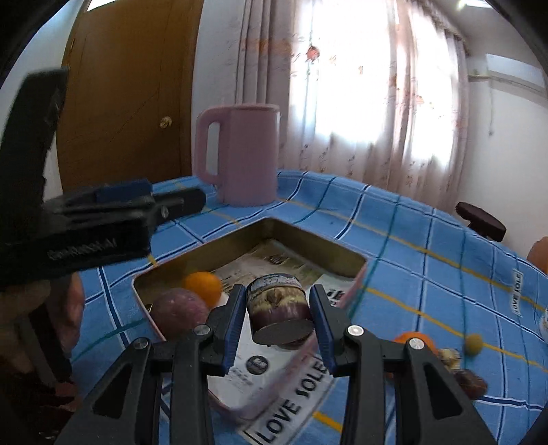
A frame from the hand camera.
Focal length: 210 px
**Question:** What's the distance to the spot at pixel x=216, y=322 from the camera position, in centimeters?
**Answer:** 8.2

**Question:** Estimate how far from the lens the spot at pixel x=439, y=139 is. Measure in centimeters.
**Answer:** 134.0

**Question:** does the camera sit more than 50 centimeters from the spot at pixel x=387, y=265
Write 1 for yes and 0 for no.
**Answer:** 0

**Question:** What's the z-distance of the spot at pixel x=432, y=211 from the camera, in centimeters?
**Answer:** 32.7

